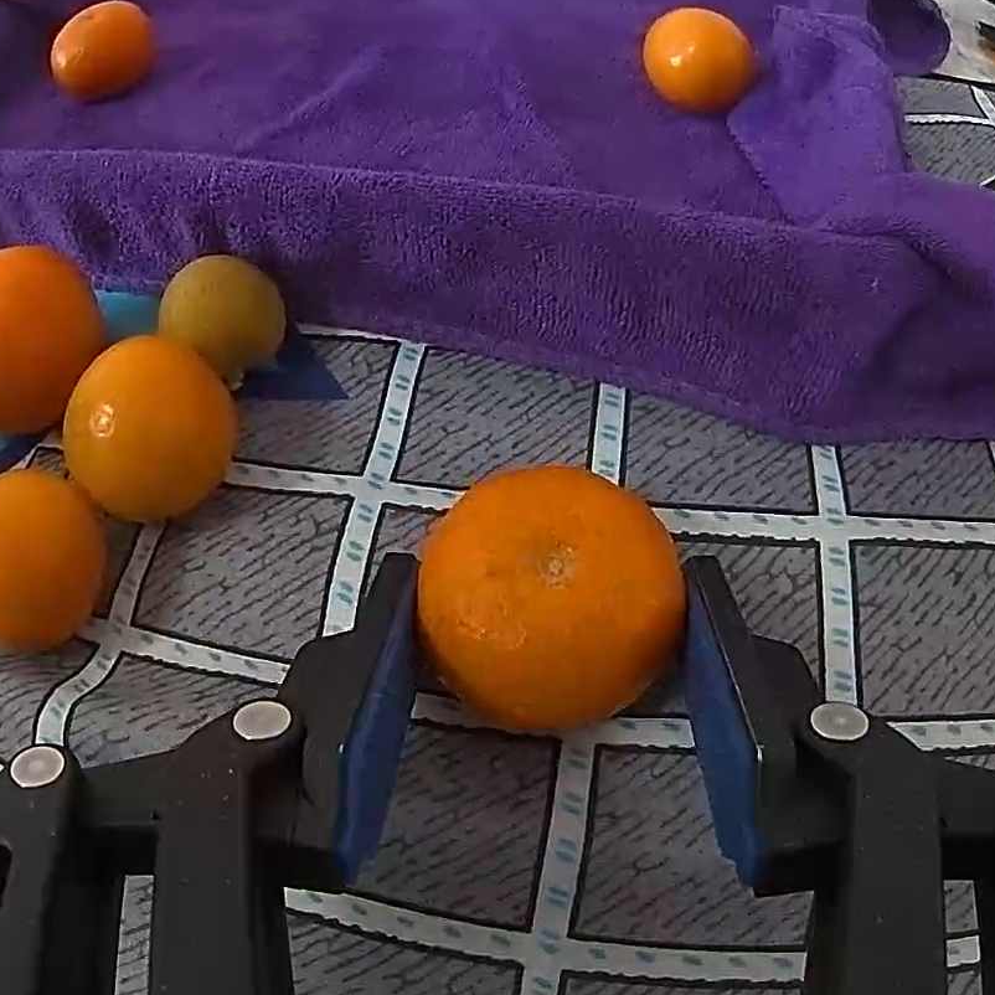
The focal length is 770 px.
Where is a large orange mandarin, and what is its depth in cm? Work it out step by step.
Pixel: (552, 598)
Endpoints: (417, 598), (684, 598)
Size in pixels = 684 - 417 = 267 px
Actual size ≈ 3.7 cm
Depth = focal length · actual size / size in pixels = 770 · 3.7 / 267 = 10.7 cm
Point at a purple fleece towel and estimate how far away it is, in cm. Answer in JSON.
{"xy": [408, 111], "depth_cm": 21.5}
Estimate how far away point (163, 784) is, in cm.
6.9
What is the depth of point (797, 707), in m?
0.08
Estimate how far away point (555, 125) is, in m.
0.21
